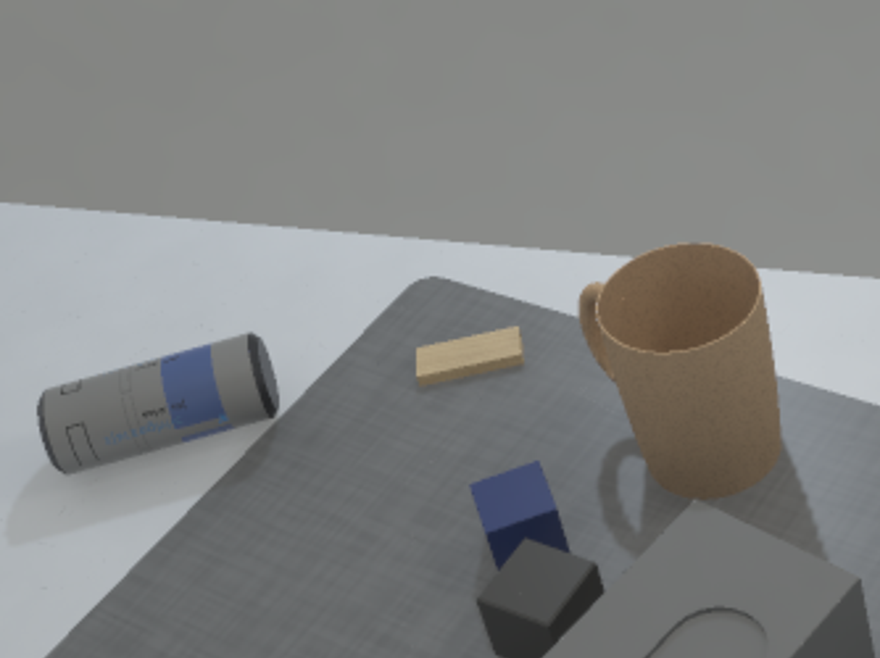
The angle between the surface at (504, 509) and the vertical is 89°.
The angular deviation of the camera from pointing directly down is 51°.
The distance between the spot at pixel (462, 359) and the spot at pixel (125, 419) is 7.9 inches.
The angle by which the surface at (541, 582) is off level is 0°.
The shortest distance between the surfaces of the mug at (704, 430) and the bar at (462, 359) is 3.0 inches.
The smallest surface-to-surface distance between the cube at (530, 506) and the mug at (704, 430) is 2.1 inches.
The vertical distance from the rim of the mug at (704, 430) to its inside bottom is 4.3 inches.
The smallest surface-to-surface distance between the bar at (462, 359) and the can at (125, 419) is 3.3 inches.
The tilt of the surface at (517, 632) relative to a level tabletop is 90°.
